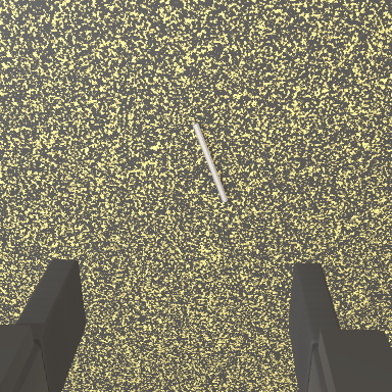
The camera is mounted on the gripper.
How far off is pixel [19, 153] from whoever took this picture, in cm?
28.7 centimeters
If I'm looking through this camera, how far away is pixel [56, 212], in cm?
30.3 centimeters
What distance separates pixel [282, 79] from the camera, in cm?
26.1 centimeters
Which sits in front relative to the camera, pixel [17, 276] or pixel [363, 63]?
pixel [363, 63]
How far away from the viewer does pixel [312, 147] sit, in cm?
27.7 centimeters
Say the depth of pixel [335, 200]. I need it in cm.
29.1 centimeters
